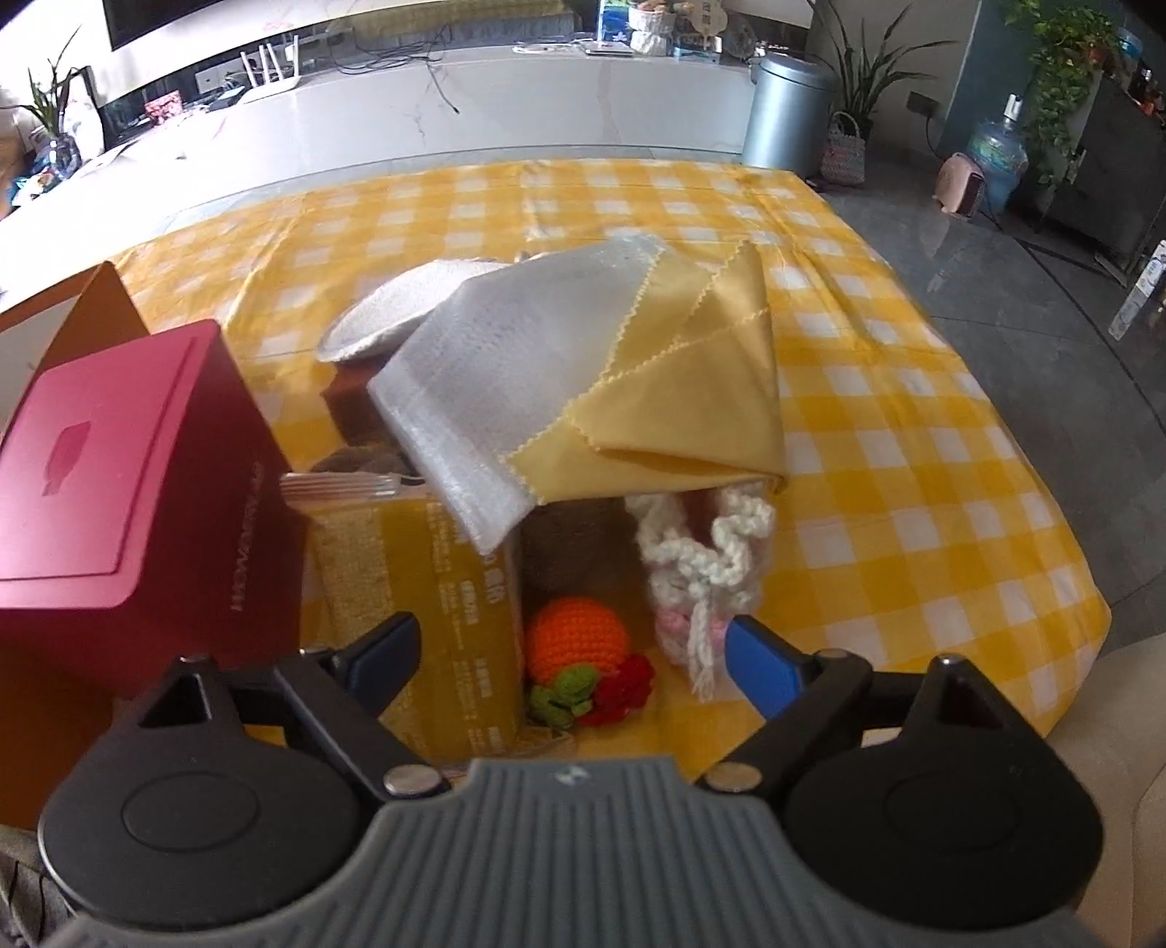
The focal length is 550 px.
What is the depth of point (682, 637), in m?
0.193
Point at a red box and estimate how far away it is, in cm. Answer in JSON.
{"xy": [151, 534], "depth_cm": 12.1}
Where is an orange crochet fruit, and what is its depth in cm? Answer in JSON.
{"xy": [573, 630], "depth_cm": 19.2}
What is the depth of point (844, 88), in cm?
134.9
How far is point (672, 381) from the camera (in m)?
0.174
